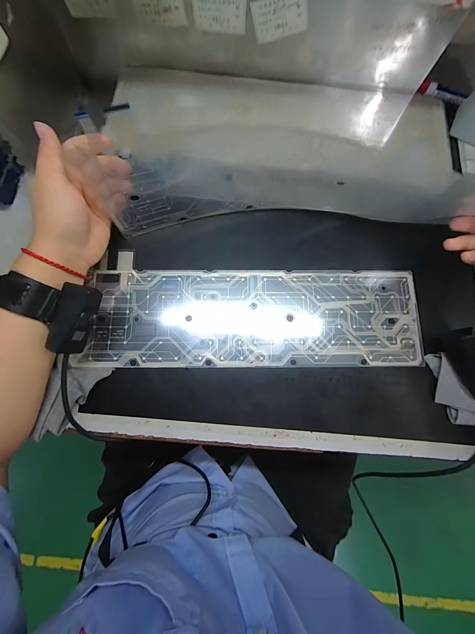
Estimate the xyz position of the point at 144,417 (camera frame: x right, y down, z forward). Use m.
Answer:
(-0.106, 0.115, 0.297)

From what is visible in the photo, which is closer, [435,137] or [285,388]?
[285,388]

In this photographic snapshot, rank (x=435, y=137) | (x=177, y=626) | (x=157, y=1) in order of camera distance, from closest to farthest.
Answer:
(x=177, y=626)
(x=157, y=1)
(x=435, y=137)

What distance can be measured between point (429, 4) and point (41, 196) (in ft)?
1.44

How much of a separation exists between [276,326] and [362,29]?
1.158 feet

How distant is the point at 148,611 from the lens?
205mm

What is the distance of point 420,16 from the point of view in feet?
0.92

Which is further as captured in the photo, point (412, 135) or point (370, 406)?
point (412, 135)

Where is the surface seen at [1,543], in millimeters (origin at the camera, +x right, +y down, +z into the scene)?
(-187, 180, 206)

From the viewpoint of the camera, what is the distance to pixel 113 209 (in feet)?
1.03

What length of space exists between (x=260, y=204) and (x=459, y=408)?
341 mm

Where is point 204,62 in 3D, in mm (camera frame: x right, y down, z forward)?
(-44, -339, 346)

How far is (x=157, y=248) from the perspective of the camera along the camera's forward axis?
0.34 metres

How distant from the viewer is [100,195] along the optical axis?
0.30 m

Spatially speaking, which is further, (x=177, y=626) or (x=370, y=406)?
(x=370, y=406)

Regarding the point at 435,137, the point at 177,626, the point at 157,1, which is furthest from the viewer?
the point at 435,137

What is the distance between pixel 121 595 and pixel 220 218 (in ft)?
1.29

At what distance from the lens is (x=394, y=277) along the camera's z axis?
33.8 cm

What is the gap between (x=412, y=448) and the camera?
11.79 inches

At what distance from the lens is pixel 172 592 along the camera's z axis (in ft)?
0.71

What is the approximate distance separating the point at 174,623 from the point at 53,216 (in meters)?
0.35

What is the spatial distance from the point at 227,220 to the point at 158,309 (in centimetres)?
15.3

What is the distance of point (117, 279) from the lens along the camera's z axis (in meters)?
0.33
